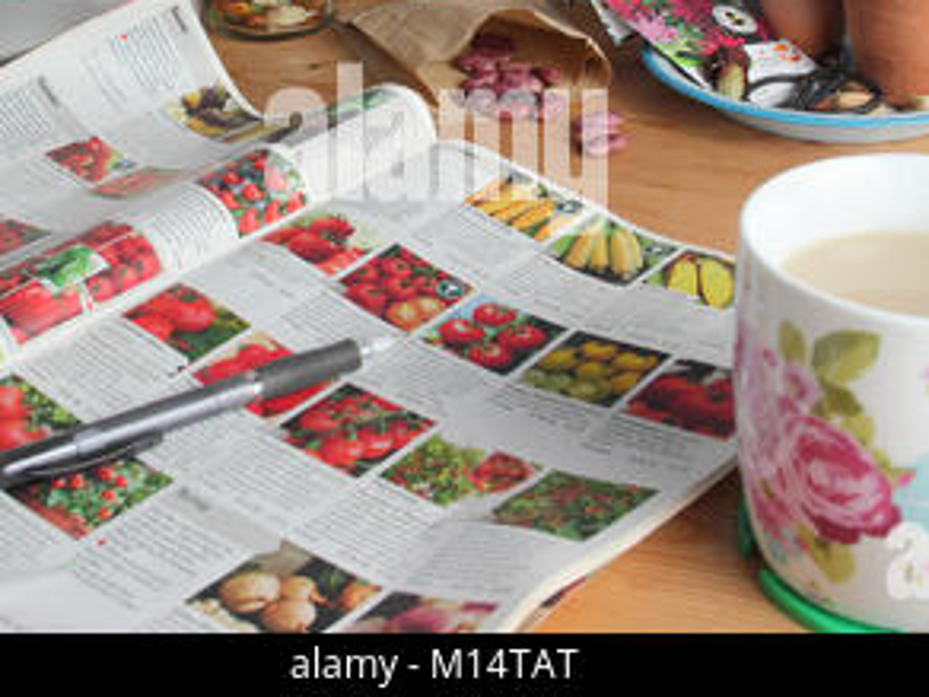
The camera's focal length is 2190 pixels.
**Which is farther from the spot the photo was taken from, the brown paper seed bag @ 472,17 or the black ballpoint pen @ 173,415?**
The brown paper seed bag sits farther back.

